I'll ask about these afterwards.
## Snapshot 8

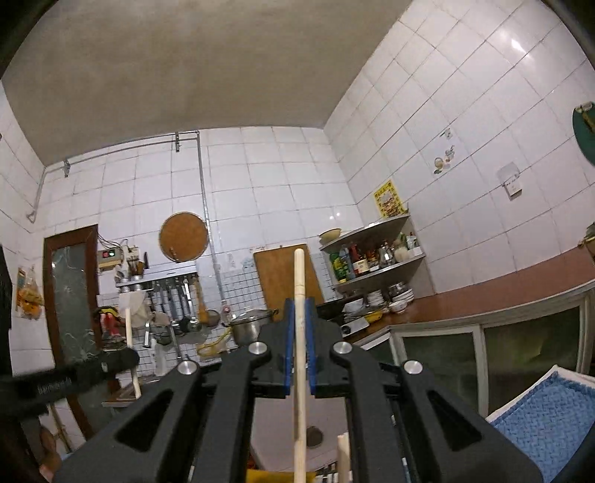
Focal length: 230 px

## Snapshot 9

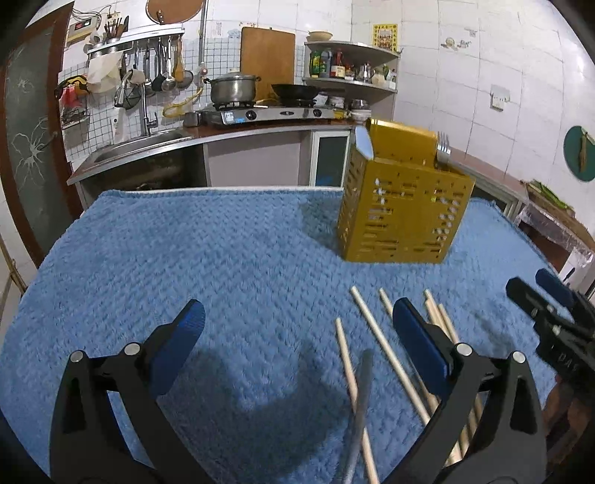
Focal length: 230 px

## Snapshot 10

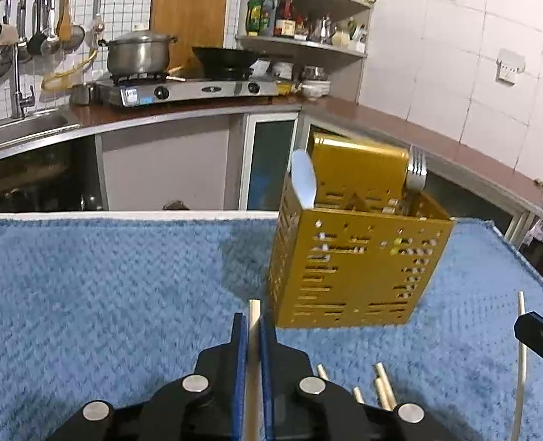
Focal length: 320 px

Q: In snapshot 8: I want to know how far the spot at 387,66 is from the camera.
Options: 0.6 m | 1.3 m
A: 1.3 m
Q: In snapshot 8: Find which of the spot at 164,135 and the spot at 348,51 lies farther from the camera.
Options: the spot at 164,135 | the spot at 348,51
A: the spot at 164,135
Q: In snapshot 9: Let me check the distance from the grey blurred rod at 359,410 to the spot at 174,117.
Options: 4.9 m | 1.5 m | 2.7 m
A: 1.5 m
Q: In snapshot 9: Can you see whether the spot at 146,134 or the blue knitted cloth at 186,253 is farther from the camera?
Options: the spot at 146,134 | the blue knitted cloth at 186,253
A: the spot at 146,134
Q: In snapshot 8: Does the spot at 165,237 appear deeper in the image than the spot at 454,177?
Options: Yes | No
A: Yes
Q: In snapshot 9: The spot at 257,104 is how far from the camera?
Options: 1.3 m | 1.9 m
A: 1.3 m
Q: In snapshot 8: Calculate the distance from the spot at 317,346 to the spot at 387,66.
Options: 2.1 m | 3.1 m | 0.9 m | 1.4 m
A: 2.1 m
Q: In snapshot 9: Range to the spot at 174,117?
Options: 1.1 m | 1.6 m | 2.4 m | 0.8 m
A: 1.1 m
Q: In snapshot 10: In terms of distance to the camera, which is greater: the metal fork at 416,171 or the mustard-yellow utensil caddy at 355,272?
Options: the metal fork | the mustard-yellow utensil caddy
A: the metal fork
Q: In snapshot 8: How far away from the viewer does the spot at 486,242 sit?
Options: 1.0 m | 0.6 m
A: 1.0 m
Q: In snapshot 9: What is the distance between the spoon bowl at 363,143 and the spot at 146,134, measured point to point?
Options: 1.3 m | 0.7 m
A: 1.3 m
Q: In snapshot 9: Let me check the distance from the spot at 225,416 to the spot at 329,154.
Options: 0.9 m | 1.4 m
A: 1.4 m
